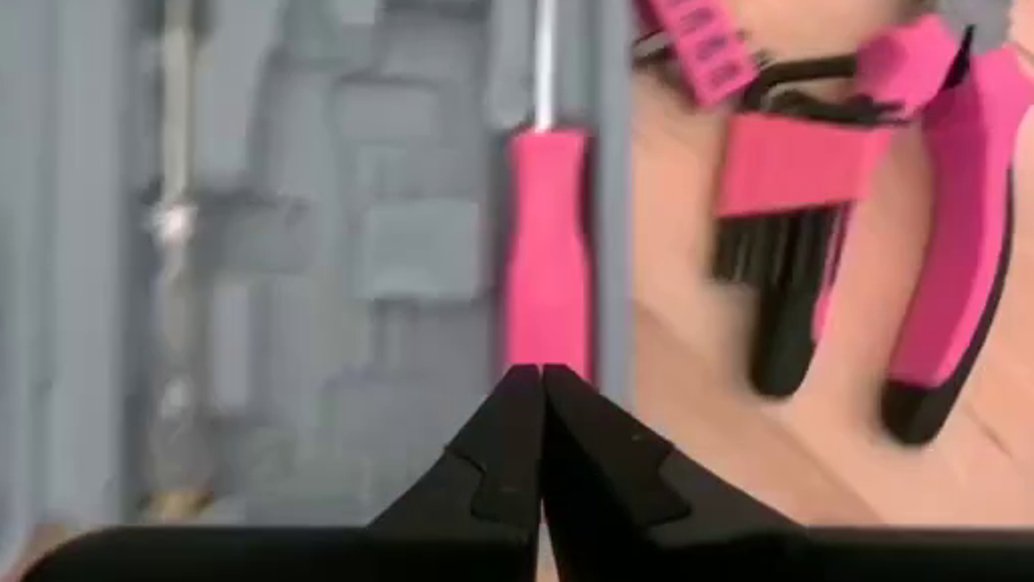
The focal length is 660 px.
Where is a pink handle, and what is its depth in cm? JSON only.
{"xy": [978, 111], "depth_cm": 16.8}
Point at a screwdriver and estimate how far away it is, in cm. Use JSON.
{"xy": [544, 315], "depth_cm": 15.5}
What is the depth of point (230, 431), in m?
0.154
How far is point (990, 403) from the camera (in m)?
0.186
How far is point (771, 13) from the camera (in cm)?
18.3
